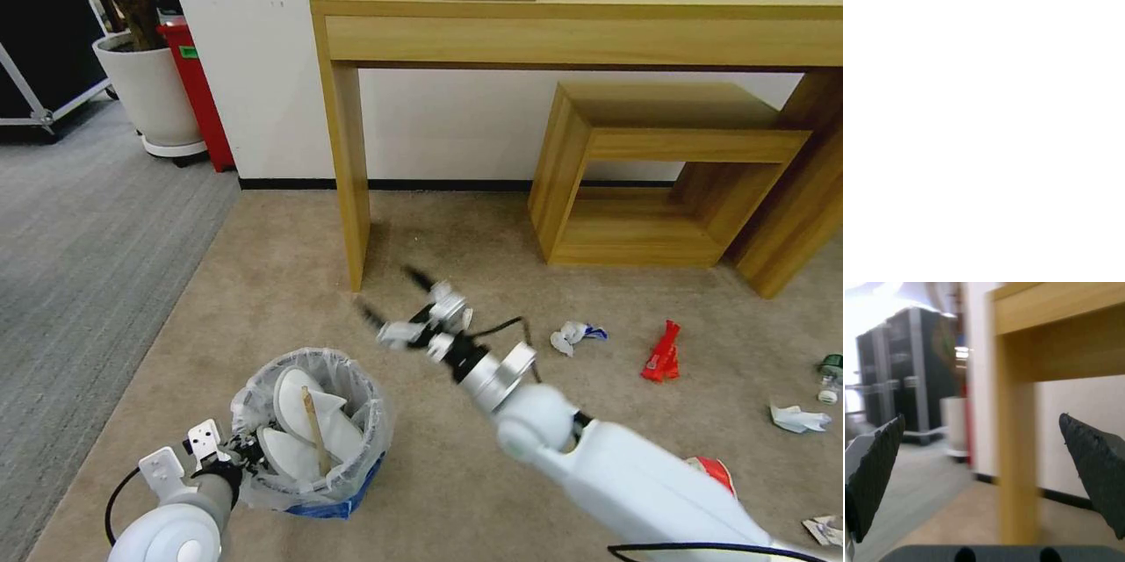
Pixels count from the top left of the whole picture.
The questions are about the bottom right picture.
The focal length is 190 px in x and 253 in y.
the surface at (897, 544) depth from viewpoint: 86 centimetres.
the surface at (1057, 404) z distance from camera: 110 centimetres.
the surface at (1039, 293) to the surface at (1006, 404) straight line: 22 centimetres.
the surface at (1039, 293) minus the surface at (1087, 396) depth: -55 centimetres.
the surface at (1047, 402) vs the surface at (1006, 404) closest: The surface at (1006, 404).
